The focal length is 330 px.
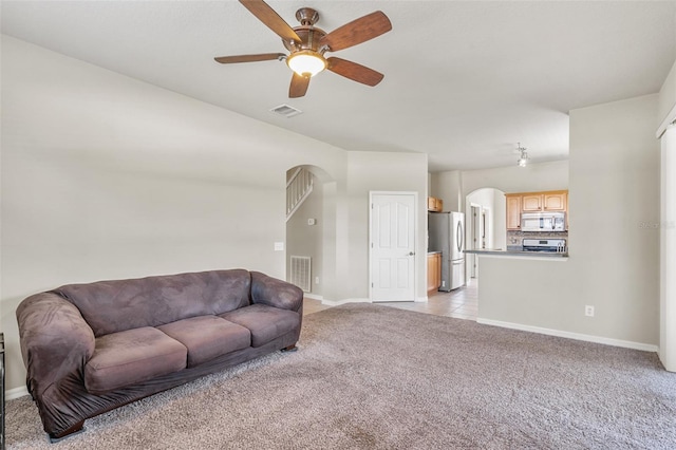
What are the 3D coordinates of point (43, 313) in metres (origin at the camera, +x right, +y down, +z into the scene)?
(-1.86, 0.56, 2.12)

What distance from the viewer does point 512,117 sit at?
4.15 meters

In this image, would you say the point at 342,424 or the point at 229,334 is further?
the point at 229,334

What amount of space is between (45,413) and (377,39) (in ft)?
10.6

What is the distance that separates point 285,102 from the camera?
3.69 m

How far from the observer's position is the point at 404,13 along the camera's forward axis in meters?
2.16

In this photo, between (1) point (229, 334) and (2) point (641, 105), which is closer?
(1) point (229, 334)

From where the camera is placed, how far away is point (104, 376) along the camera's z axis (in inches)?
81.3

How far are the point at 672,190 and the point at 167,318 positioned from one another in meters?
4.62

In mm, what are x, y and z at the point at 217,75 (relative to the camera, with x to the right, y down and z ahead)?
(-1111, -1373, 3072)

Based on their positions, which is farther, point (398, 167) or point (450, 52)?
point (398, 167)

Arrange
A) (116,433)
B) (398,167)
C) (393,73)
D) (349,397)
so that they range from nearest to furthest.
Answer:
(116,433), (349,397), (393,73), (398,167)

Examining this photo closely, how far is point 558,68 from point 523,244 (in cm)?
463

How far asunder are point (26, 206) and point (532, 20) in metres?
3.88

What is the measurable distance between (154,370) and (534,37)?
3.57 meters

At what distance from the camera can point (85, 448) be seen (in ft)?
6.35

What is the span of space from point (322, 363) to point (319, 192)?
350cm

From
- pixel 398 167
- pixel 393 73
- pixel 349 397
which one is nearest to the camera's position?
pixel 349 397

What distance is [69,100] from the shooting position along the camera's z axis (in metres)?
2.78

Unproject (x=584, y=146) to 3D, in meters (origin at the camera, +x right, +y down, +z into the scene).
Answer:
(2.83, -0.90, 3.84)

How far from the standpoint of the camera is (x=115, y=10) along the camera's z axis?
2.18 meters

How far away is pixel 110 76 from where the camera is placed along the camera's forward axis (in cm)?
301

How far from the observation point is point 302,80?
7.89 ft
